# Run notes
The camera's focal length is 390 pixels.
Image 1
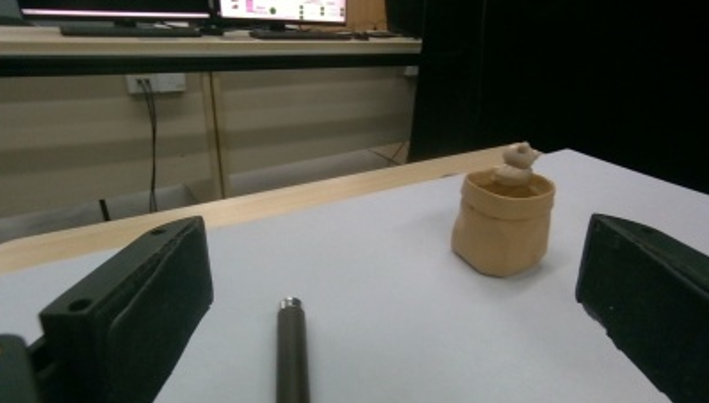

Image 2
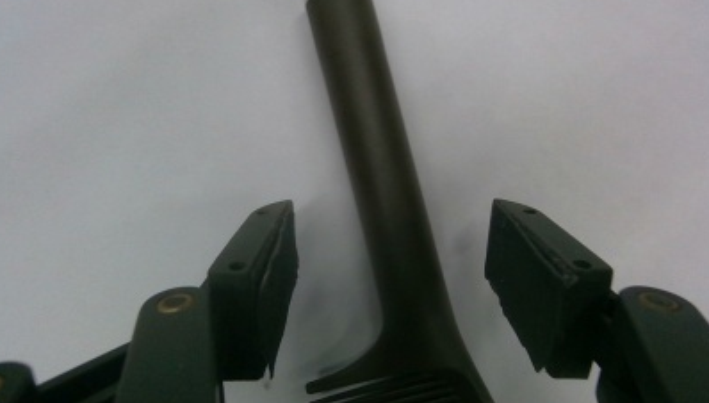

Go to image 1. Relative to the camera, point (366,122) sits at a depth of 178 centimeters.
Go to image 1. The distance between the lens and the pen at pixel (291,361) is 22 centimeters.
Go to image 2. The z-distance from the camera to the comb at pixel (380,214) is 9 centimeters.
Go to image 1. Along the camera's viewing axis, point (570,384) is 24 centimeters out.
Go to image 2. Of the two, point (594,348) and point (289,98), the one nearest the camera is point (594,348).
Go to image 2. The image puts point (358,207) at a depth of 9 centimeters.
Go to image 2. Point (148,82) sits 12 centimeters from the camera.
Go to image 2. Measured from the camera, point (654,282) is 12 centimeters away.
